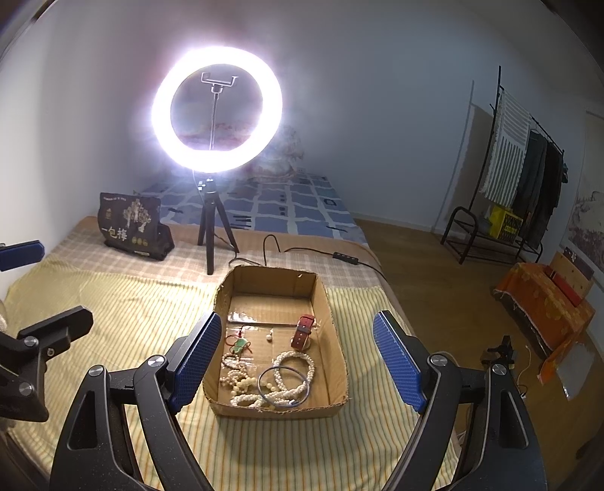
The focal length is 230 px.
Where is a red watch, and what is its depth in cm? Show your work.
Pixel: (304, 329)
Edge pixels: (297, 351), (307, 314)
Size in pixels = √((307 − 297)² + (351 − 314)²) = 38 px
Physical size ≈ 5.7 cm
Distance from the camera = focal length × physical size / size in pixels = 230 × 5.7 / 38 = 34.5 cm
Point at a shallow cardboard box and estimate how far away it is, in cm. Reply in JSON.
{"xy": [331, 332], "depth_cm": 33.1}
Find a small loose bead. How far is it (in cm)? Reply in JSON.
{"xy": [269, 336], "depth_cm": 36.0}
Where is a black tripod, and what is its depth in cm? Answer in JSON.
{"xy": [210, 220], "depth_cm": 47.9}
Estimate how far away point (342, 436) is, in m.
0.228
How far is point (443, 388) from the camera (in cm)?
5.8
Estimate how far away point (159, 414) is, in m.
0.048
